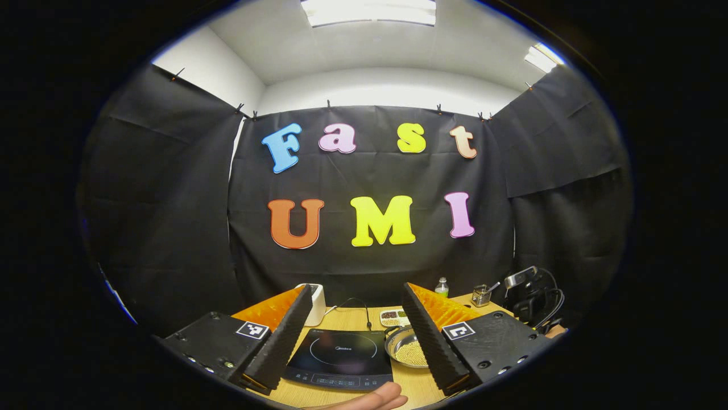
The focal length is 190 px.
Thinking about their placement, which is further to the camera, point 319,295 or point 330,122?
point 330,122

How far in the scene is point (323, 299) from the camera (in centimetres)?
70.5

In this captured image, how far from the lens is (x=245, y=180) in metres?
0.948

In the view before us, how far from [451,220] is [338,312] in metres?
0.804

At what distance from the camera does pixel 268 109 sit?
1589 mm

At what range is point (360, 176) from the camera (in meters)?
1.015

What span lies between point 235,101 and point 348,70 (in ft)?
4.772

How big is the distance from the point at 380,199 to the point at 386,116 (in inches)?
26.59

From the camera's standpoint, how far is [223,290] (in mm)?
656

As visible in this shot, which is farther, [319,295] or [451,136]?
[451,136]

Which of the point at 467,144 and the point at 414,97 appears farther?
the point at 414,97

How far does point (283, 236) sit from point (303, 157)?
0.544 metres

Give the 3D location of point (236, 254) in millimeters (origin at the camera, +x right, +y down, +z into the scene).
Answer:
(-712, 300, 819)

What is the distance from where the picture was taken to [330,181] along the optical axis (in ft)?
3.302

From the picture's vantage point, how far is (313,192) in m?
0.991

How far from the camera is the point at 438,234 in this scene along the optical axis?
91.8cm

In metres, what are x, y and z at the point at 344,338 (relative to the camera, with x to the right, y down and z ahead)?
(-0.058, 0.485, 0.446)

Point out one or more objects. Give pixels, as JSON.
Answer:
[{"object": "cooktop", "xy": [338, 353]}, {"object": "pot", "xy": [405, 346]}]
